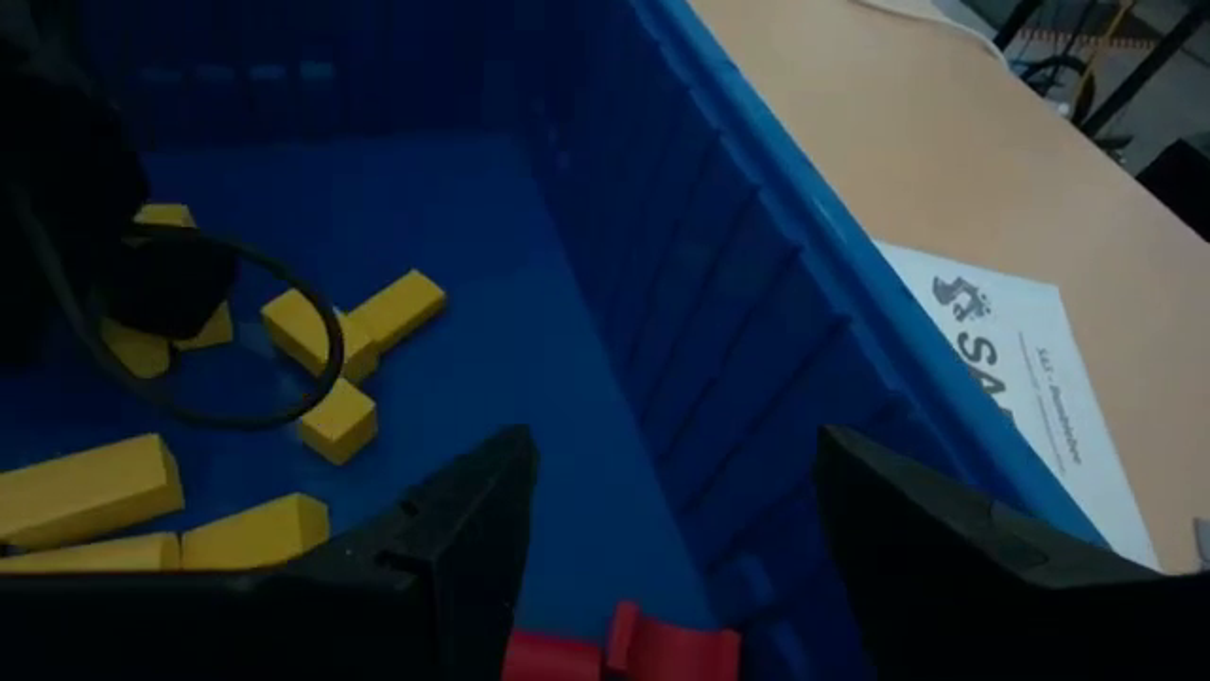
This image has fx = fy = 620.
| depth to the blue bin (centimetres) | 49 |
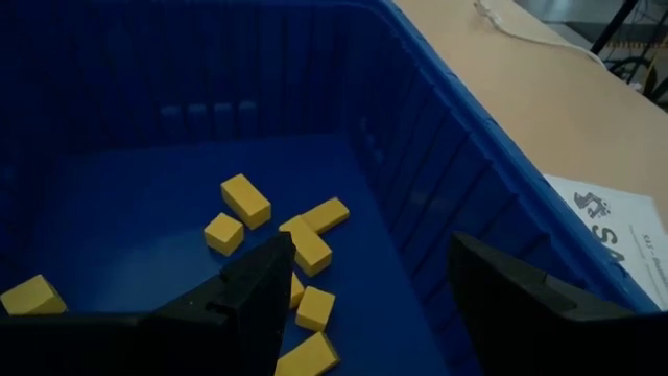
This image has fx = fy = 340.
| depth to the blue bin (centimetres) | 42 |
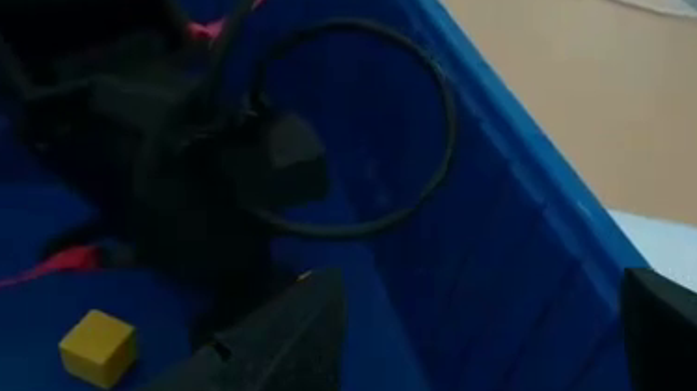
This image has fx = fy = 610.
| depth to the yellow cube near (99, 352) (centimetres) | 35 |
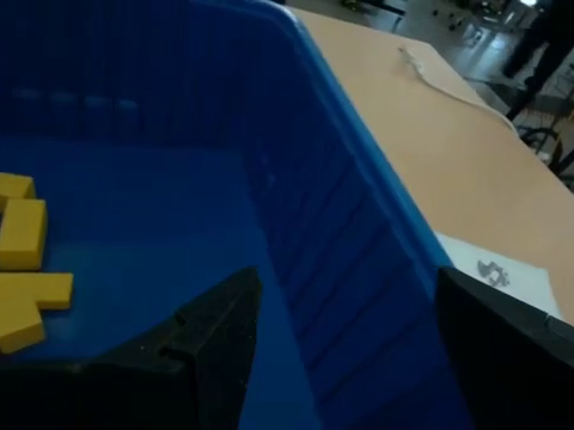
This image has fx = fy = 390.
| depth to the yellow block near (20, 243) (centimetres) | 33 |
